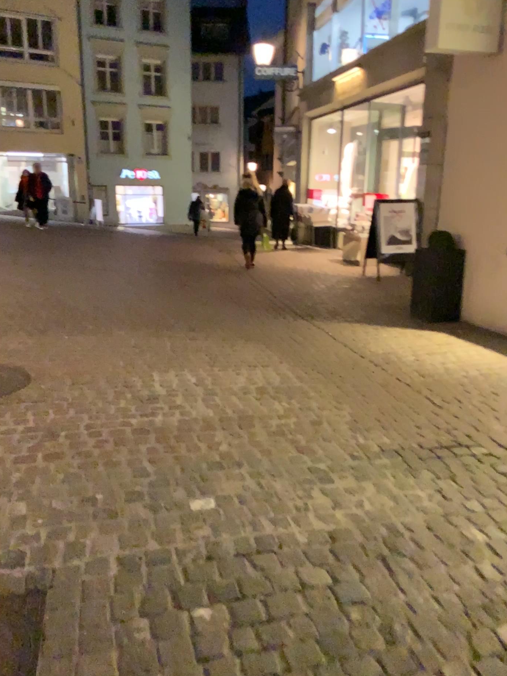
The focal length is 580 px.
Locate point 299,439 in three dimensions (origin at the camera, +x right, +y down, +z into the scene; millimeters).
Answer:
(237, 529, 3033)

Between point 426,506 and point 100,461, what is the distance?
1460 millimetres

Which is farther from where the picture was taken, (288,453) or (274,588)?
(288,453)

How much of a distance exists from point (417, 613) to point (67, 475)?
1.55m

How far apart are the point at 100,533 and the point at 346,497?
100 centimetres

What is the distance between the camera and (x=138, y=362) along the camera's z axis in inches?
163

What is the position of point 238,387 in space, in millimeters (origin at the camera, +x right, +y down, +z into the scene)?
(-98, 320, 3784)

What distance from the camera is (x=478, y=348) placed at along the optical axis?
4872 mm

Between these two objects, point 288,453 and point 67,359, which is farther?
point 67,359

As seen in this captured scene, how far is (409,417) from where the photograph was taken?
341 cm

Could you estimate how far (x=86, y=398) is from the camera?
3.47m

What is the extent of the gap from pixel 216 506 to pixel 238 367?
6.11ft

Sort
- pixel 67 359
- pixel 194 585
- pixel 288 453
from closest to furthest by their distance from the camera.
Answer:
pixel 194 585, pixel 288 453, pixel 67 359

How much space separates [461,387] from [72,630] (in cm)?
305

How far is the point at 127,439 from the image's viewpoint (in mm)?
2951

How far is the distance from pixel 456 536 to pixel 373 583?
1.60 ft

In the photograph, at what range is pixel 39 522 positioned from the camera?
2211 mm

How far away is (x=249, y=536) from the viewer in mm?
2152

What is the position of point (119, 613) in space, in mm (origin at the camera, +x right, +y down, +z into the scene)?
(-398, 820, 1742)

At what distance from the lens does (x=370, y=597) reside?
185 centimetres

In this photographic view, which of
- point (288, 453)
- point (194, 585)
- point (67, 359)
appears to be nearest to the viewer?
point (194, 585)

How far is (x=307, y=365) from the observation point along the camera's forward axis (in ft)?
14.1
